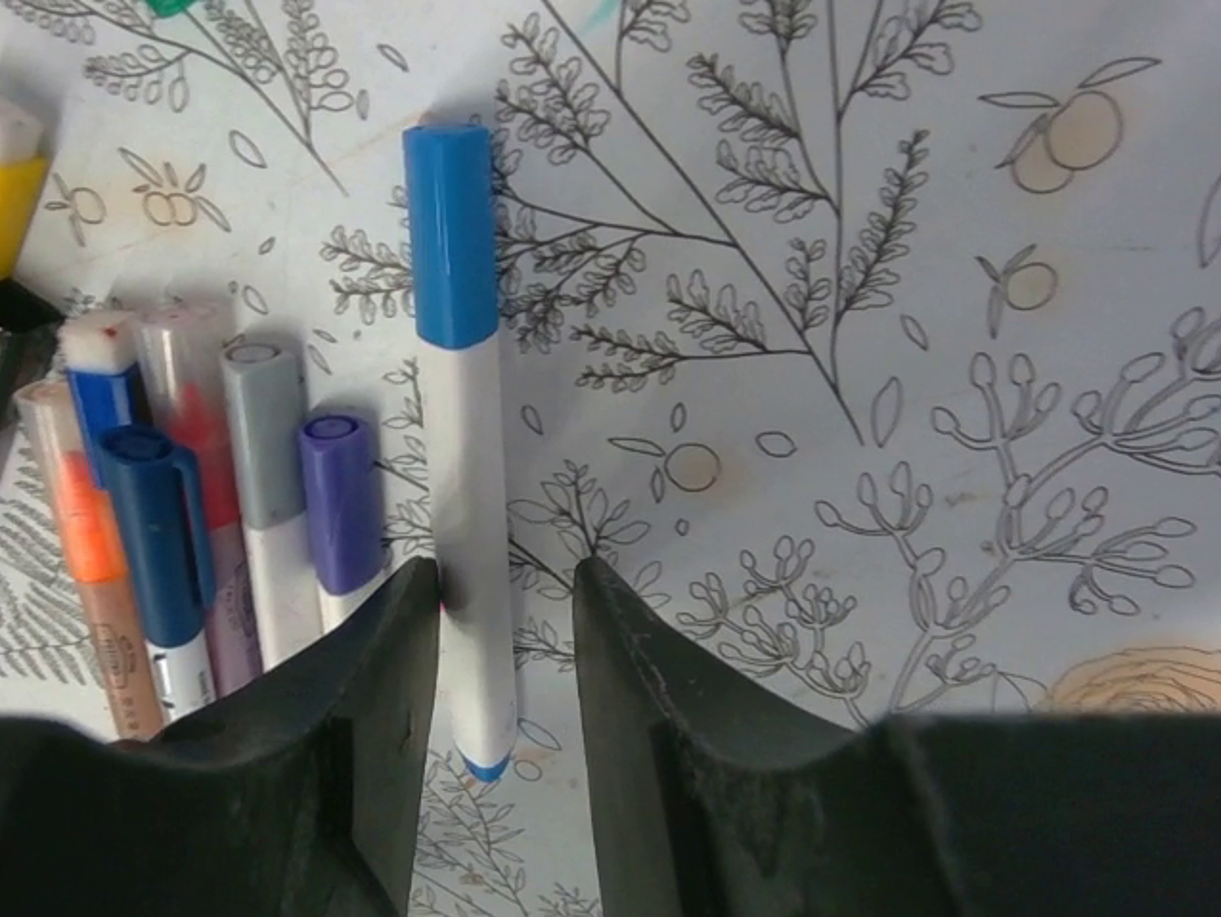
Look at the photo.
Operator: Of the white pen barrel at (471, 462) and the blue cap at (450, 230), which is a longer way from the camera?
Robot: The white pen barrel.
Operator: For a two-finger grasp, how wide is the blue cap at (450, 230)?
Robot: 1.2 centimetres, roughly.
Operator: What is the longest measurement of the blue cap at (450, 230)?
Robot: I make the blue cap at (450, 230) about 3.1 centimetres.
